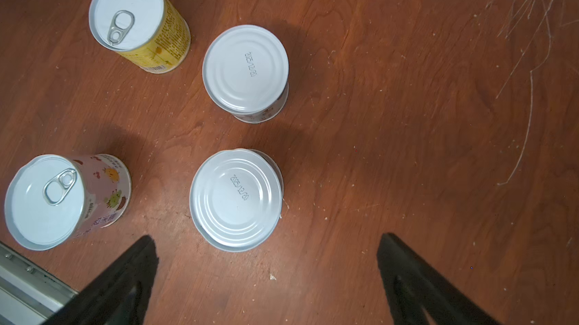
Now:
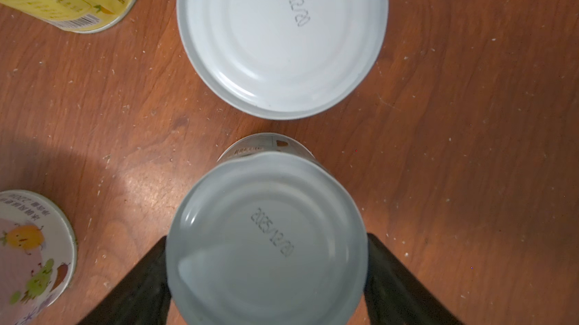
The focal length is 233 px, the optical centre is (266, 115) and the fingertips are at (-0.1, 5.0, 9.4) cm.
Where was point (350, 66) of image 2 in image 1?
[271, 94]
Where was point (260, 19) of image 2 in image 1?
[236, 72]
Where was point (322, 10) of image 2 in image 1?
[262, 70]
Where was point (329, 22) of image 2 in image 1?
[264, 75]
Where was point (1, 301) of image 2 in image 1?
[101, 198]
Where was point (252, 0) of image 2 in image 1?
[233, 65]
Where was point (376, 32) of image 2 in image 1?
[282, 81]
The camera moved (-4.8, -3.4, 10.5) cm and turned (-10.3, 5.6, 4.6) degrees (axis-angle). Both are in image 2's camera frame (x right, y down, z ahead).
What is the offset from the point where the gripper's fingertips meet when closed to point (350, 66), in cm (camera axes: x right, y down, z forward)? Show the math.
In image 1: (271, 94)
Lens distortion: small
With the camera's turn undone = (271, 94) rotated by (10.3, -5.6, -4.6) degrees = (244, 51)
Disparity in x = 244 - 350 = -106 px
Pixels from centre = 244 - 266 = -22 px
Depth = (focal length · move right - pixels from centre · move ahead) / disparity = (233 · (-4.8) - (-22) · 10.5) / (-106) = (-1118.4 - (-231)) / (-106) = -887.4 / (-106) = 8.4 cm
Right of the camera = (x - centre x) · depth / focal length = (350 - 266) · 8.4 / 233 = 3.0 cm
Down from the camera = (y - centre y) · depth / focal length = (66 - 115) · 8.4 / 233 = -1.8 cm
From the fingertips = (right, down, depth) - fingertips = (3.0, -1.8, 8.4) - (-0.1, 5.0, 9.4) = (3.1, -6.8, -1.0) cm
Between the fingers? no
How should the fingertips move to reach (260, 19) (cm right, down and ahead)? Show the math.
In image 1: (236, 72)
Lens distortion: small
With the camera's turn undone = (236, 72) rotated by (10.3, -5.6, -4.6) degrees = (205, 29)
Disparity in x = 205 - 260 = -55 px
Pixels from centre = 205 - 266 = -61 px
Depth = (focal length · move right - pixels from centre · move ahead) / disparity = (233 · (-4.8) - (-61) · 10.5) / (-55) = (-1118.4 - (-640.5)) / (-55) = -477.9 / (-55) = 8.7 cm
Right of the camera ≈ -0.2 cm
Down from the camera ≈ -3.4 cm
From the fingertips = (right, down, depth) - fingertips = (-0.2, -3.4, 8.7) - (-0.1, 5.0, 9.4) = (-0.1, -8.4, -0.7) cm
Between the fingers? no
